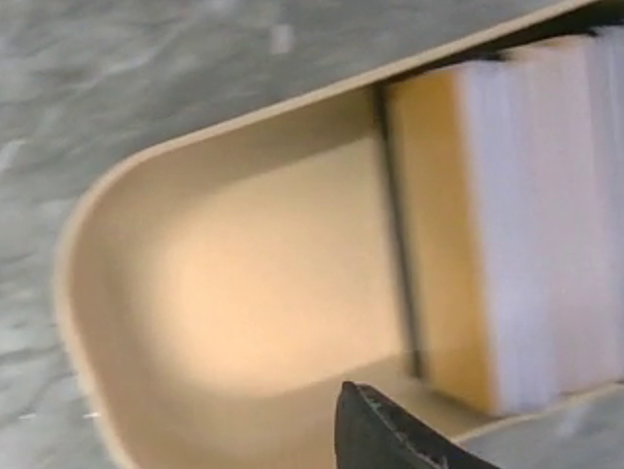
1. From this vantage point, how far off is point (191,296)? [inches] No need to be exact. Tell me briefly.
The distance from the camera to point (191,296) is 10 inches.
2. From this vantage point, how far off is point (284,325)? [inches] No need to be exact. Tell me briefly.
The distance from the camera to point (284,325) is 10 inches.
3. From this vantage point, how far off is point (247,8)? [inches] No need to be exact. Tell me briefly.
The distance from the camera to point (247,8) is 10 inches.
4. From this vantage point, how far off is point (199,39)? [inches] No need to be exact. Tell me briefly.
The distance from the camera to point (199,39) is 10 inches.
